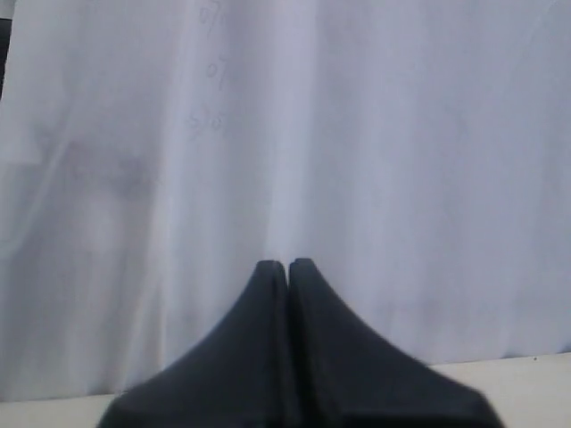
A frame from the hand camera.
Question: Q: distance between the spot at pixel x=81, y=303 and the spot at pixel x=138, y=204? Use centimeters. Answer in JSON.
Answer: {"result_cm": 15.9}

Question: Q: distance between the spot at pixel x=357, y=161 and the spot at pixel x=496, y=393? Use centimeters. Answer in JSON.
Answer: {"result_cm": 44.4}

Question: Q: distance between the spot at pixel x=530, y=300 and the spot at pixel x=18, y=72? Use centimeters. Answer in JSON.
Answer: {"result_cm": 96.8}

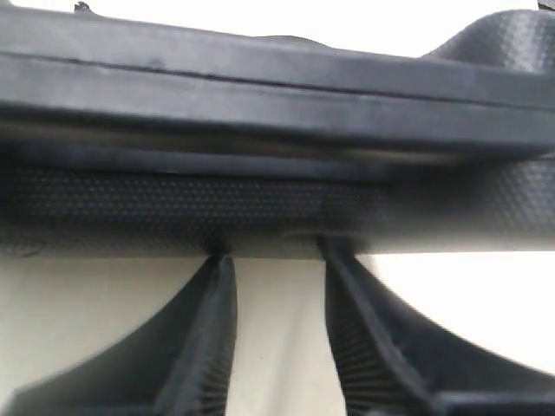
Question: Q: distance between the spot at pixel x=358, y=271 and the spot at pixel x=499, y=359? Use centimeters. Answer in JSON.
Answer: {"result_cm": 3.9}

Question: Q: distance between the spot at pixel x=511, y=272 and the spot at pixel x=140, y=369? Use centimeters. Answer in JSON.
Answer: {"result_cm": 33.4}

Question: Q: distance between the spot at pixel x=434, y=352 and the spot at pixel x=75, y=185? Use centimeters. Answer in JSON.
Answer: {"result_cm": 7.5}

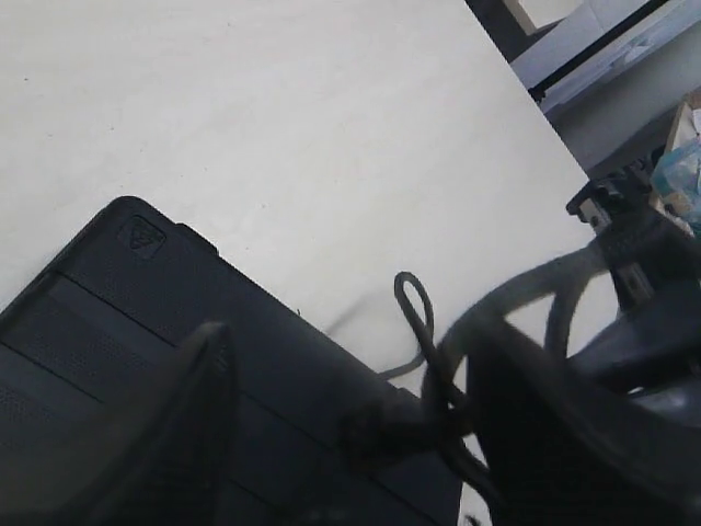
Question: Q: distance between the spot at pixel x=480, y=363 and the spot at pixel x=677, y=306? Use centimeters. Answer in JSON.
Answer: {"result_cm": 11.2}

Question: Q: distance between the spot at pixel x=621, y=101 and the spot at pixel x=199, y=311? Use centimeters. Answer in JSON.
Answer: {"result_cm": 251.2}

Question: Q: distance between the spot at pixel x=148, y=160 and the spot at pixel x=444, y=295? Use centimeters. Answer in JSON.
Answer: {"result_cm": 29.6}

